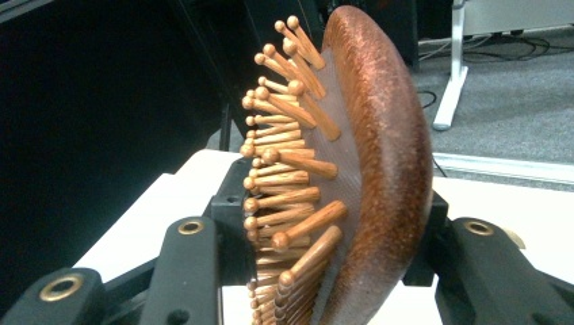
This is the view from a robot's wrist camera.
Question: Which is further off, the point at (478, 150) or the point at (429, 109)? Tell me briefly.
Answer: My answer is the point at (429, 109).

Question: Would the point at (141, 156) be more than 2.7 feet from the camera in this shot? Return a boolean.
Answer: true

Question: How far is the point at (209, 54) to the point at (546, 102) (feet)? Tell me briefly.
Answer: The distance is about 4.8 feet.

Question: Please report the distance between the lens and the point at (209, 54). I need it in feet. Tell me briefly.
Answer: It's about 4.4 feet away.

Question: What's the distance to the point at (493, 79) from the camera position (feet)? Tell me briefly.
Answer: 4.7 feet from the camera.

Question: Check if the point at (524, 178) is closer to camera than the point at (546, 102). Return a boolean.
Answer: true

Question: What is the true 3D distance from the point at (493, 79) to the point at (429, 109) (feet)? Tell me briefly.
Answer: Roughly 1.2 feet.

